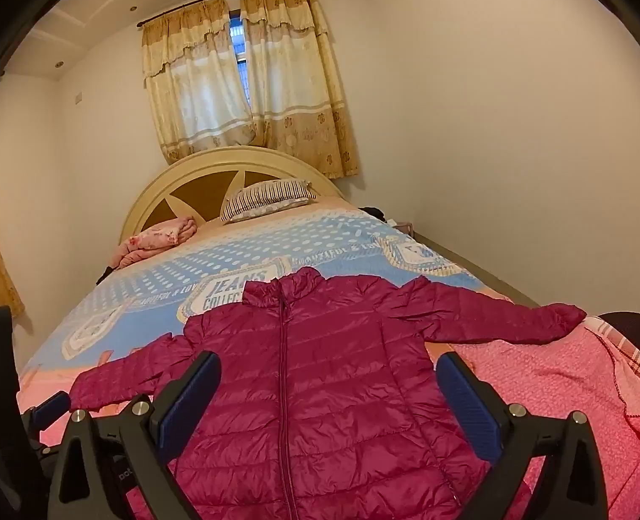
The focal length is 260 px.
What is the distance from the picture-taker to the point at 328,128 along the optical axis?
168.8 cm

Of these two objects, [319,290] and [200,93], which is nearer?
[319,290]

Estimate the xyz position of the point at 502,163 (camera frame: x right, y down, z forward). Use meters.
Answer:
(0.888, -0.492, 0.977)

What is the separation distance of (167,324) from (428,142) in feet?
5.837

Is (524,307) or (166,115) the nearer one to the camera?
(524,307)

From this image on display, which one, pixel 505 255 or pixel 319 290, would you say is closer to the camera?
pixel 319 290

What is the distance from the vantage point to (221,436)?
0.234m

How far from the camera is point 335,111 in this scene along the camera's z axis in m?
1.663

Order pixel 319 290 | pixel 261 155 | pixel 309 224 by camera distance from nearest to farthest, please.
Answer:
pixel 319 290 → pixel 309 224 → pixel 261 155

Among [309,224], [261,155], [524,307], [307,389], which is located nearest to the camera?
[307,389]

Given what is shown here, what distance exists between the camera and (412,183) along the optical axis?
1.946 meters

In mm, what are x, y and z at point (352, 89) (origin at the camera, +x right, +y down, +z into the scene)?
(235, -1317, 1667)

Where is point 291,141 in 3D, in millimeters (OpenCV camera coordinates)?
(-209, -849, 1706)

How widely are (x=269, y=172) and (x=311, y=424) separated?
1.709m

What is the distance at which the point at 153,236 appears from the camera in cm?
123.5

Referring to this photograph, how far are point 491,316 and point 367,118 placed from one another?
73.07 inches

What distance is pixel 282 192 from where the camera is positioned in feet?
4.961

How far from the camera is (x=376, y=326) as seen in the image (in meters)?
0.371

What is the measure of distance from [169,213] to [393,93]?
1949mm

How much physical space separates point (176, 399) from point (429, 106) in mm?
1841

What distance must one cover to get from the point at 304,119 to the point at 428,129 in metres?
0.864

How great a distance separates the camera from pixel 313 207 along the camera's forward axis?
141.3cm

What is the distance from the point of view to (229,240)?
1.115 meters
